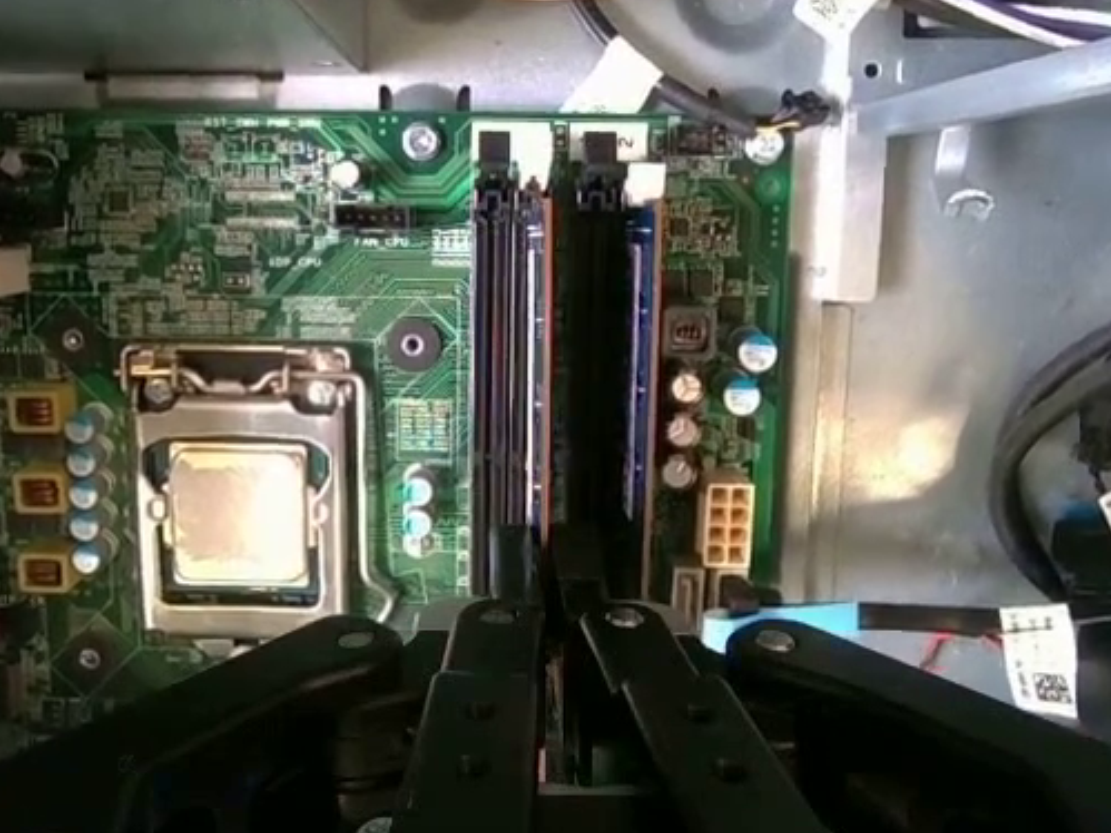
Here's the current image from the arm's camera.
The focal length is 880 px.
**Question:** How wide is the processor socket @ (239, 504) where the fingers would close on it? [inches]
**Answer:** I'd put it at 1.2 inches.

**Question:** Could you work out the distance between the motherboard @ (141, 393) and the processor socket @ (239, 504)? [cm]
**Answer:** Straight line: 3.2 centimeters.

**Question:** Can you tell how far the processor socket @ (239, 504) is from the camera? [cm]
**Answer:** Roughly 19.2 centimeters from the viewpoint.

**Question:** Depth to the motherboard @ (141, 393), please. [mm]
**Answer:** The depth is 191 millimeters.

